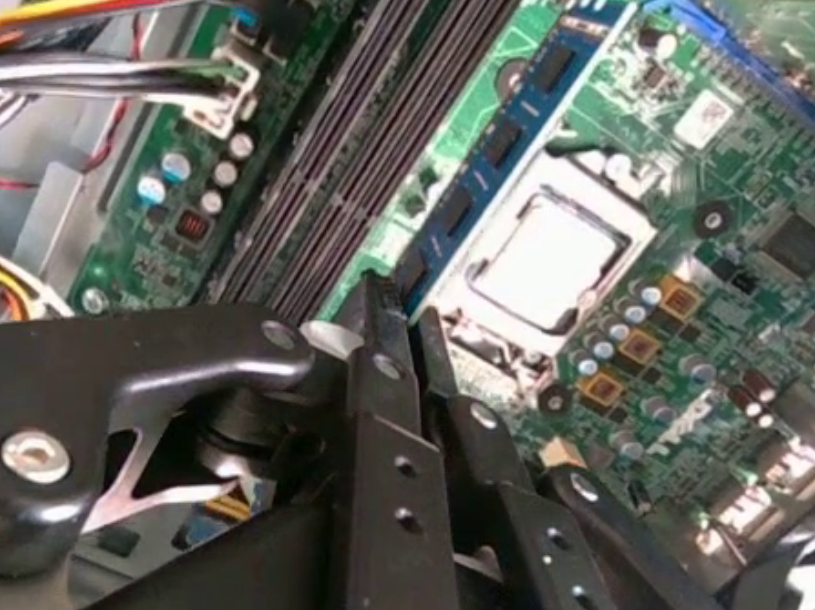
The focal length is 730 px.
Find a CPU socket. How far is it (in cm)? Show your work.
Location: (551, 257)
Edges: (484, 332), (603, 180)
Span in the image = sqrt((603 - 484)^2 + (332 - 180)^2) = 193 px
Physical span: about 5.6 cm
Depth = focal length * physical span / span in the image = 730 * 5.6 / 193 = 21.2 cm
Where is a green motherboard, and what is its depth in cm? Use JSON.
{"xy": [775, 181], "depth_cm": 21.1}
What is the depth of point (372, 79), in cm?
18.5
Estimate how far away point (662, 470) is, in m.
0.264
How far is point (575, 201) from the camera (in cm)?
20.7
